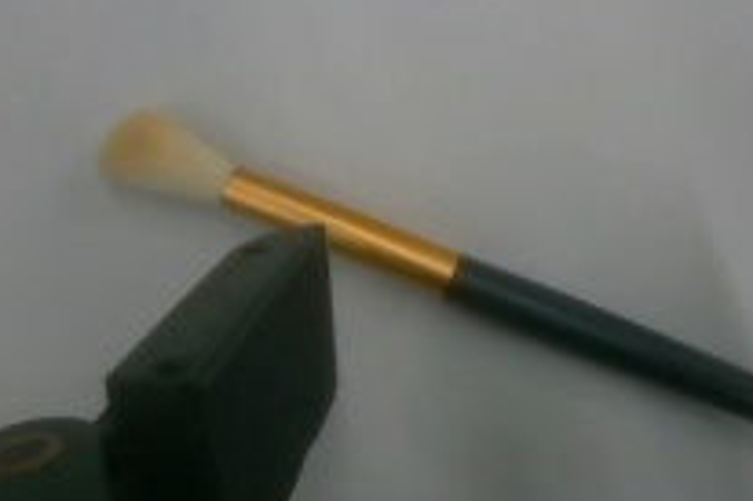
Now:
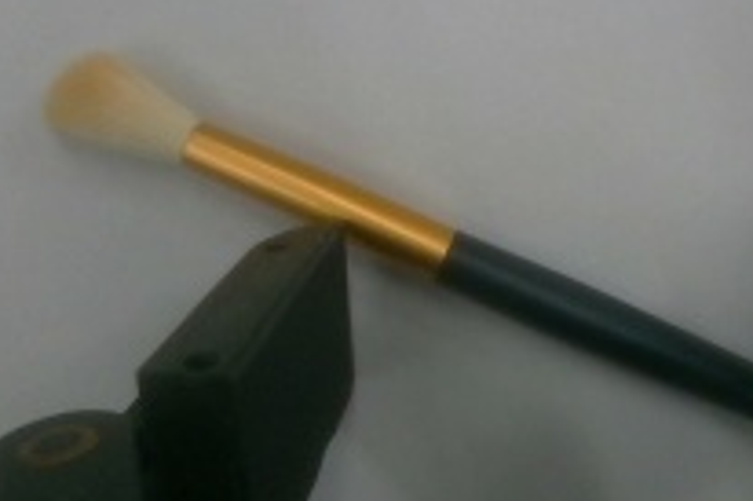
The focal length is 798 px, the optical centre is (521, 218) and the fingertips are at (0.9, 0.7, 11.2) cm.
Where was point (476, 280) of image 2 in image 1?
[482, 298]
